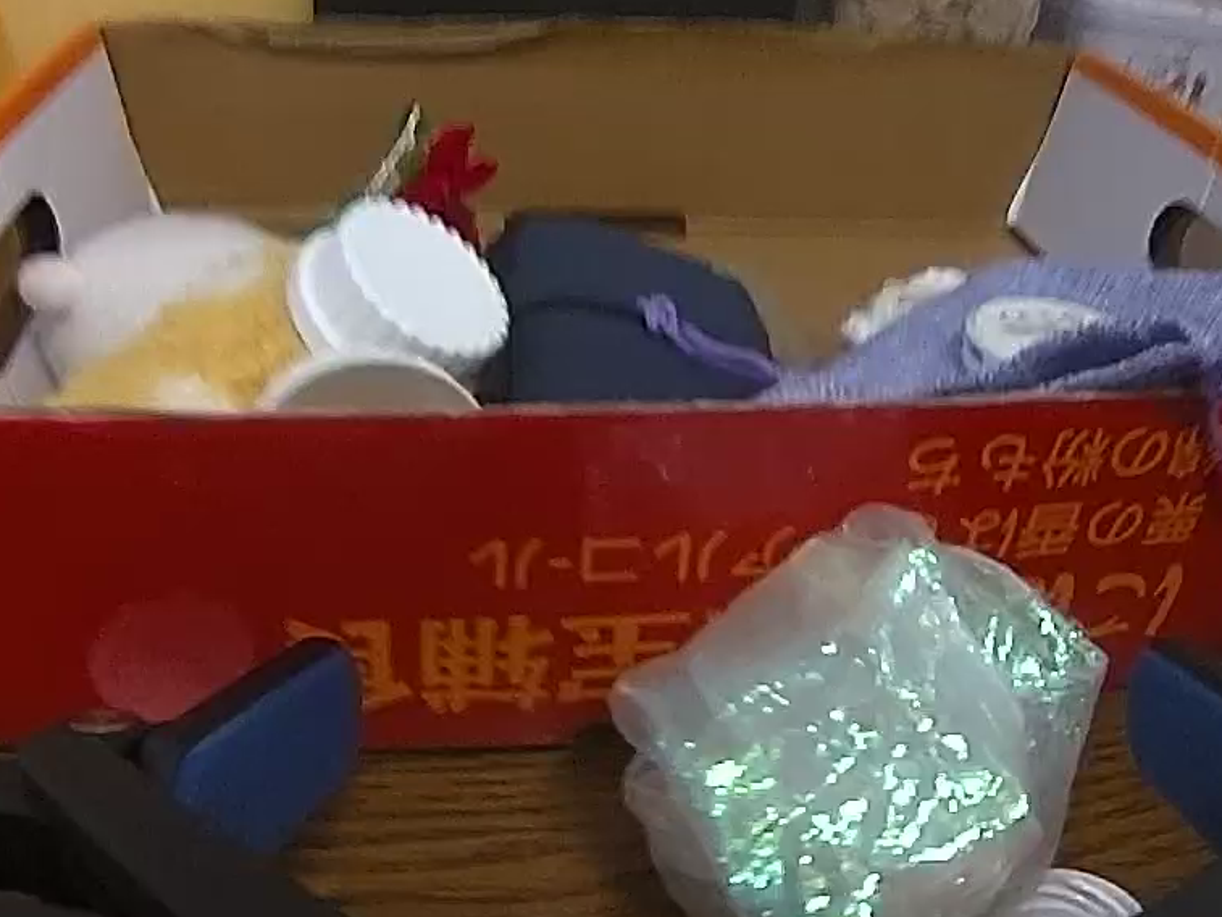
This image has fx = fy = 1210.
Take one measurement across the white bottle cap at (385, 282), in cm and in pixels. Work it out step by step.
Actual size ≈ 4.0 cm
Edge pixels: (294, 267), (505, 302)
Size in pixels = √((505 − 294)² + (302 − 267)²) = 214 px
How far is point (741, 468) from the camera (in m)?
0.169
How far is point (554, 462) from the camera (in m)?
0.161
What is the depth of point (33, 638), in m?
0.159
